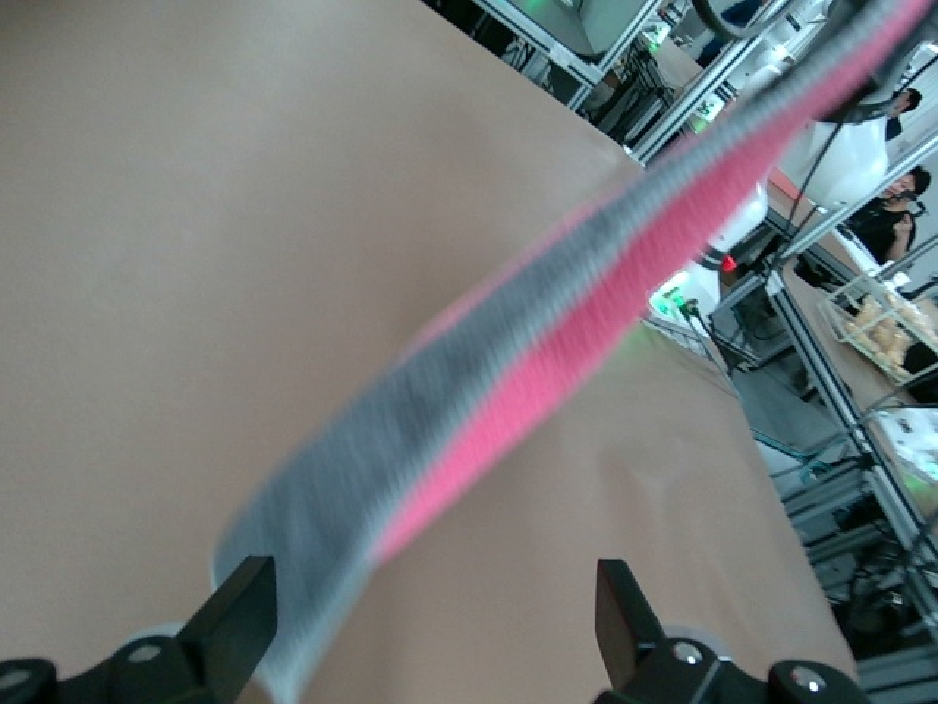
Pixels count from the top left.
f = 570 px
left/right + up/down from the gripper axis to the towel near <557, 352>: 0.040m to the right and 0.061m up
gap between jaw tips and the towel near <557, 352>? 0.083m
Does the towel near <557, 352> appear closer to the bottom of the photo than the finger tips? no
